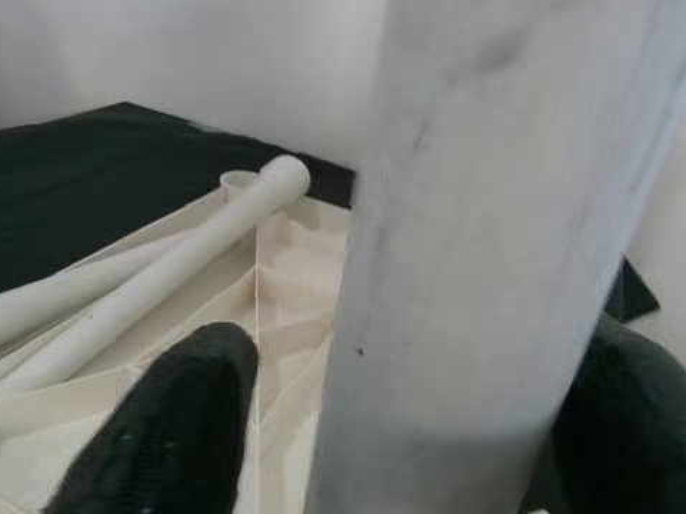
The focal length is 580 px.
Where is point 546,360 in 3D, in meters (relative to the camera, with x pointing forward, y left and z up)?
(0.065, -0.023, -0.012)

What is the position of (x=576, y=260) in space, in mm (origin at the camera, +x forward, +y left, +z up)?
(60, -24, 0)

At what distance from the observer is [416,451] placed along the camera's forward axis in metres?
0.07

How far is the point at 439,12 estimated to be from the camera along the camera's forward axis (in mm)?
56

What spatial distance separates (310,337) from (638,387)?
0.36 m

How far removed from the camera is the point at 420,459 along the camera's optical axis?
6.9 cm

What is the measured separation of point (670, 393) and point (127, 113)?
87.8cm

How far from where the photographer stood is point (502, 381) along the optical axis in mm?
64

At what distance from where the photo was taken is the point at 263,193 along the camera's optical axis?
0.53m

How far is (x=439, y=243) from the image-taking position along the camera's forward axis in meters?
0.06

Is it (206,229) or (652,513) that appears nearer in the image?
(652,513)

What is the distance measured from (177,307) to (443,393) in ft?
1.28

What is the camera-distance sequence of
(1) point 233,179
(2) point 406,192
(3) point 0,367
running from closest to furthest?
(2) point 406,192, (3) point 0,367, (1) point 233,179

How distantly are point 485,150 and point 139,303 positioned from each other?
39.2 cm

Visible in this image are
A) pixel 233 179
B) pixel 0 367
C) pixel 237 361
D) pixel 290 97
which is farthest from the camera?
pixel 290 97

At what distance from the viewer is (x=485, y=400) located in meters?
0.07

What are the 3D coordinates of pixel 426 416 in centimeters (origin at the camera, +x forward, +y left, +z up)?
(6.7, -1.0, -1.8)

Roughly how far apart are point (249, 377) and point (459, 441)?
39 mm

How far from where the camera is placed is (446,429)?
0.219 feet

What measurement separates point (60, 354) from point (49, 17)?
767 millimetres

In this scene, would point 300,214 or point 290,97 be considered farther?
point 290,97

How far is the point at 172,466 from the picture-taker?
67 mm

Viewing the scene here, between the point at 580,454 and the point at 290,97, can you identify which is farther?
the point at 290,97
